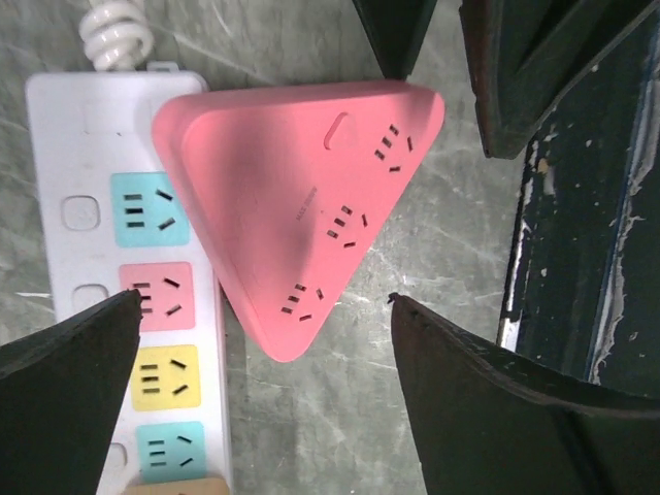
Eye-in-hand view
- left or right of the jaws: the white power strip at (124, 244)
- Left.
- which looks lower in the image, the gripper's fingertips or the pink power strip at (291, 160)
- The gripper's fingertips.
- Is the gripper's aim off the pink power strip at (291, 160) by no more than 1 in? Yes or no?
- Yes.
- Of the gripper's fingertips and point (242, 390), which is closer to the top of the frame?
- The gripper's fingertips.
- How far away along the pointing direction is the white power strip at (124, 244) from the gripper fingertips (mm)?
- ~51 mm.
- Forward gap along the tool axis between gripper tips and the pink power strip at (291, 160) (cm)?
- ~6 cm.
